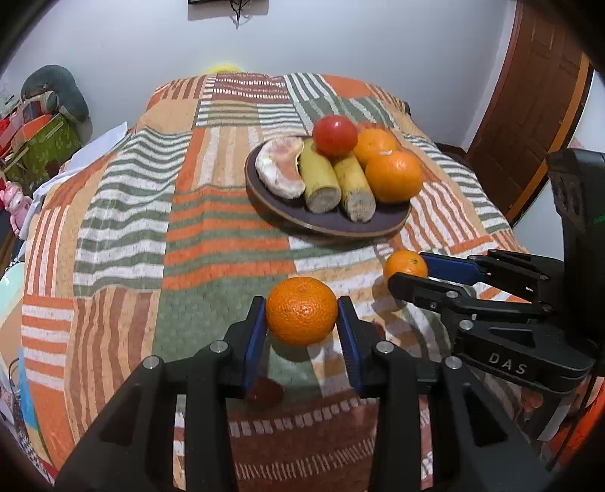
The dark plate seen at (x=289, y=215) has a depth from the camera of 7.8 in.
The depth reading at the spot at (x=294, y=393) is 5.0 in.
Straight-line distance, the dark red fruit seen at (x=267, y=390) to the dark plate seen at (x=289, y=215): 5.4 in.
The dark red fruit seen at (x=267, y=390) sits 4.9 in from the camera.
